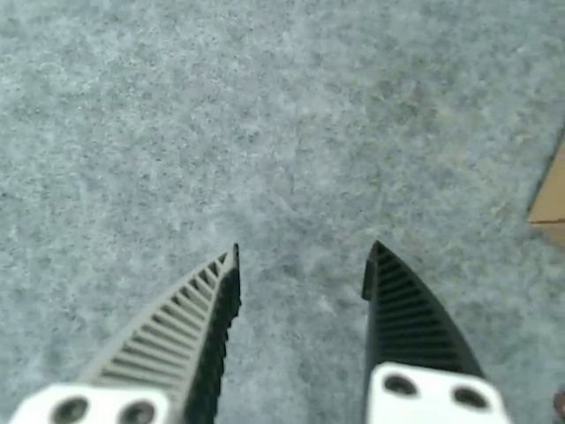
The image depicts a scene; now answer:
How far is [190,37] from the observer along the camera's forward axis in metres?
0.151

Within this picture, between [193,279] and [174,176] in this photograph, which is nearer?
[193,279]

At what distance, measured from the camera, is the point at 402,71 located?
16.1cm

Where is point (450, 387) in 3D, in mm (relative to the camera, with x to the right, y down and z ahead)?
(31, 32, 75)

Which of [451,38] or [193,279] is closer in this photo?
[193,279]

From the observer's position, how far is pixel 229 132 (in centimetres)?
15.1

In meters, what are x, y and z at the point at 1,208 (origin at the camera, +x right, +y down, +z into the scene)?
(-0.105, -0.003, 0.149)

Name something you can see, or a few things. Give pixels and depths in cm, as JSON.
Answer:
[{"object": "box", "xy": [552, 199], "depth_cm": 15.5}]

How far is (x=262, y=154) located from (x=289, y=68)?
3.6 centimetres

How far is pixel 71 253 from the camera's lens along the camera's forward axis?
15.1cm

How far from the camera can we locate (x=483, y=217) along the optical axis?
0.526 feet

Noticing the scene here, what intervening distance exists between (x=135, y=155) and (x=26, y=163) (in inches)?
1.57

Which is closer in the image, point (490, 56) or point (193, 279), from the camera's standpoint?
point (193, 279)

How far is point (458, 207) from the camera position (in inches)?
6.27

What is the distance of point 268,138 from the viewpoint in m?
0.152

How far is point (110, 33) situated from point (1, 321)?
11.6 cm

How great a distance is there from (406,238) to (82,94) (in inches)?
5.28

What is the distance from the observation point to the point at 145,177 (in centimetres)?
15.0
